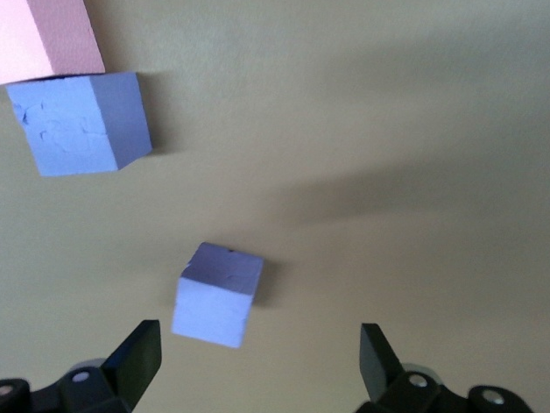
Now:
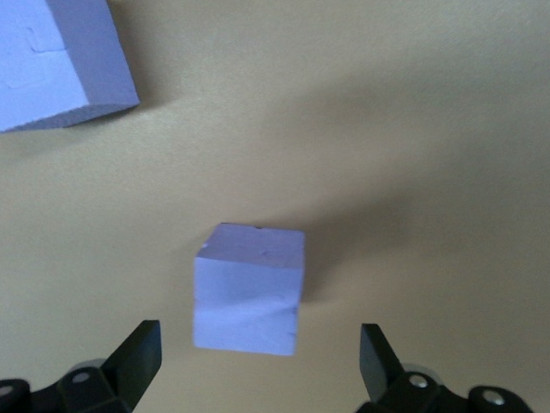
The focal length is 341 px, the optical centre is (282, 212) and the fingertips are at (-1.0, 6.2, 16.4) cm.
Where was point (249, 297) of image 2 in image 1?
[213, 308]
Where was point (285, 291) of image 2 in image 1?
[239, 308]
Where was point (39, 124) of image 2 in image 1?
[81, 174]
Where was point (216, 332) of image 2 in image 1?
[188, 327]
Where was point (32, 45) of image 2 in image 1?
[84, 127]
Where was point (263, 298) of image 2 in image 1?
[223, 310]
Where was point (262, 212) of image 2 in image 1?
[235, 236]
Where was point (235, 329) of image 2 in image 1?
[201, 326]
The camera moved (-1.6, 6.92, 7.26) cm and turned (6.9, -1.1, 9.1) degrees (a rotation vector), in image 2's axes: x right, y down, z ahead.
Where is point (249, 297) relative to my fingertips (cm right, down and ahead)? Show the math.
Same point in image 1: (213, 308)
Lens distortion: small
Without the rotation = (213, 308) rotated by (-6.9, 1.1, -9.1) degrees = (237, 363)
Shift in y = 363 - 297 = 66 px
Pixels from centre = 363 - 212 = 151 px
Depth = (focal length * move down - pixels from centre * move ahead) / shift = (341 * 6.92 - 151 * 7.26) / 66 = (2359.72 - 1096.26) / 66 = 1263.46 / 66 = 19.1 cm
Right of the camera = (x - centre x) * depth / focal length = (249 - 282) * 19.1 / 341 = -1.8 cm
Down from the camera = (y - centre y) * depth / focal length = (297 - 212) * 19.1 / 341 = 4.8 cm
From the fingertips = (right, down, depth) - fingertips = (-1.8, 4.8, 19.1) - (-1.0, 6.2, 16.4) = (-0.8, -1.4, 2.7) cm
Would the fingertips close on that exact spot? no
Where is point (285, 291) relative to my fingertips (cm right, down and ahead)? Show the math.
Same point in image 1: (239, 308)
Lens distortion: small
Without the rotation = (239, 308) rotated by (-6.9, 1.1, -9.1) degrees = (264, 359)
Shift in y = 359 - 291 = 68 px
Pixels from centre = 359 - 212 = 147 px
Depth = (focal length * move down - pixels from centre * move ahead) / shift = (341 * 6.92 - 147 * 7.26) / 68 = (2359.72 - 1067.22) / 68 = 1292.5 / 68 = 19.0 cm
Right of the camera = (x - centre x) * depth / focal length = (285 - 282) * 19.0 / 341 = 0.2 cm
Down from the camera = (y - centre y) * depth / focal length = (291 - 212) * 19.0 / 341 = 4.4 cm
From the fingertips = (right, down, depth) - fingertips = (0.2, 4.4, 19.0) - (-1.0, 6.2, 16.4) = (1.2, -1.8, 2.6) cm
Would the fingertips close on that exact spot? no
